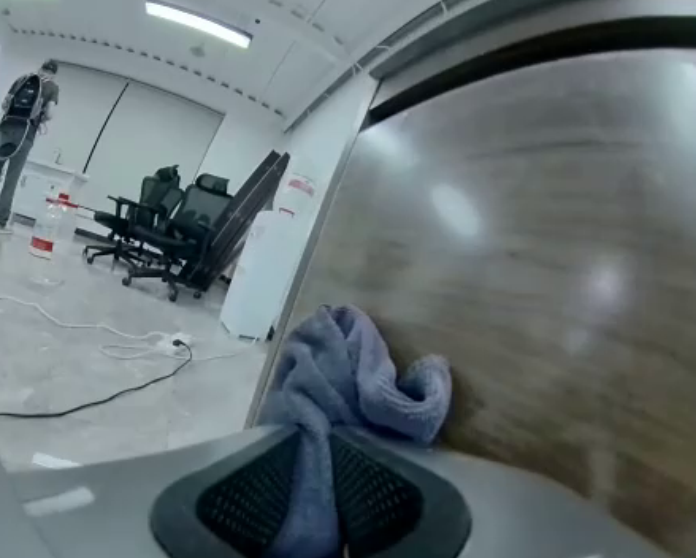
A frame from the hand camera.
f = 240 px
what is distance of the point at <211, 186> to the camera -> About 187 cm.
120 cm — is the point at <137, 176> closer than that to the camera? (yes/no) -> No.
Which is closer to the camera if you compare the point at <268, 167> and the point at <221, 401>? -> The point at <221, 401>.
